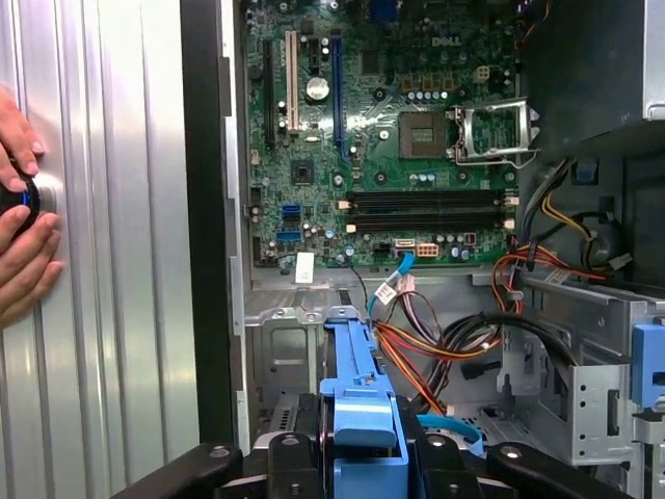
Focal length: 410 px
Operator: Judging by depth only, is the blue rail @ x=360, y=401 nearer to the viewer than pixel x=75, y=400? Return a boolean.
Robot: true
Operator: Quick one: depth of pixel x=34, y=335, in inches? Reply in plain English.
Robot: Pixel x=34, y=335 has a depth from the camera of 15.7 inches.
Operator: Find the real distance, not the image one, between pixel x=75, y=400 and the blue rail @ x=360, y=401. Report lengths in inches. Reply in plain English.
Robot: The blue rail @ x=360, y=401 lies at a distance from pixel x=75, y=400 of about 15.6 inches.
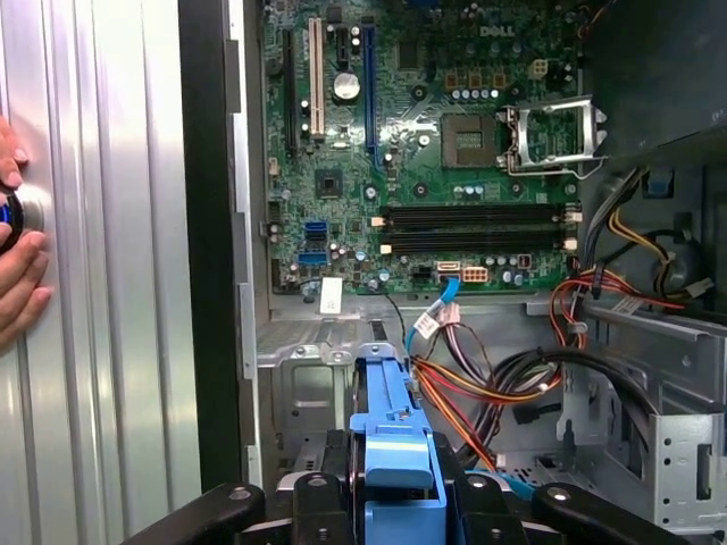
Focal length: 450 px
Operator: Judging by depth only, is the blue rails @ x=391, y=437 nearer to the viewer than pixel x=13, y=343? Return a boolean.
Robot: true
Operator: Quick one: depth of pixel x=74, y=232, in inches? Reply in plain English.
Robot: Pixel x=74, y=232 has a depth from the camera of 14.6 inches.
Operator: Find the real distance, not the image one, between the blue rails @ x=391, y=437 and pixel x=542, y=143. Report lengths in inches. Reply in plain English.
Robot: Pixel x=542, y=143 lies at a distance from the blue rails @ x=391, y=437 of about 11.8 inches.
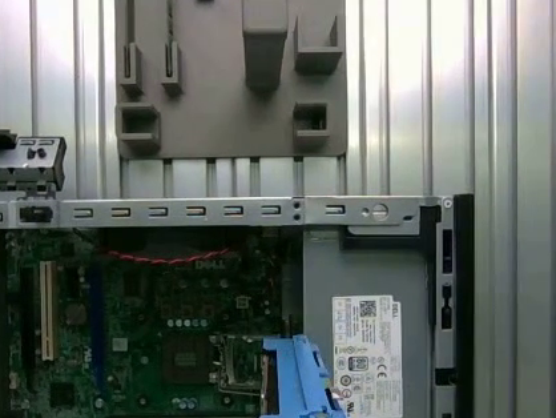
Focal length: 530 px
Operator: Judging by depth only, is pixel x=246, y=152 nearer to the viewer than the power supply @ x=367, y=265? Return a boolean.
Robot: false
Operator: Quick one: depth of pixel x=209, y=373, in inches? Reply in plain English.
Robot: Pixel x=209, y=373 has a depth from the camera of 17.8 inches.
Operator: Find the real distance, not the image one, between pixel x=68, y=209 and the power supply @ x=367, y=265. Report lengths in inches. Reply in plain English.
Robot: The power supply @ x=367, y=265 lies at a distance from pixel x=68, y=209 of about 7.2 inches.
